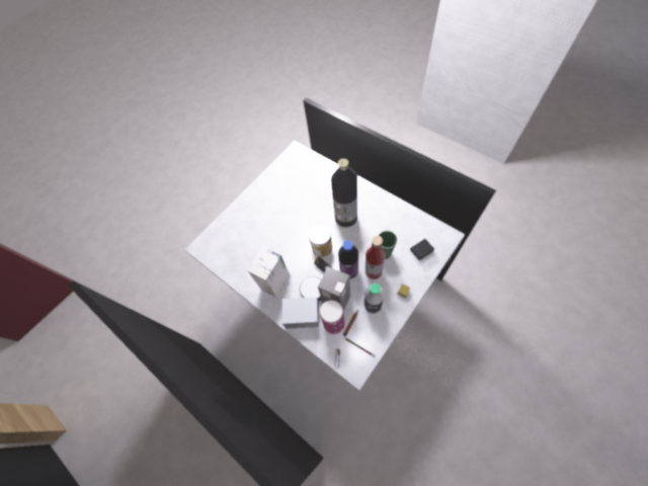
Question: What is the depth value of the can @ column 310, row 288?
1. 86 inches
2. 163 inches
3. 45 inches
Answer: 3. 45 inches

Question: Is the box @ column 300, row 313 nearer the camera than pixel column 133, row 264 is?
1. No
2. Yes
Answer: 2. Yes

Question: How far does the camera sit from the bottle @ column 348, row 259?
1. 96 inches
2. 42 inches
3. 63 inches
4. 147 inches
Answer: 2. 42 inches

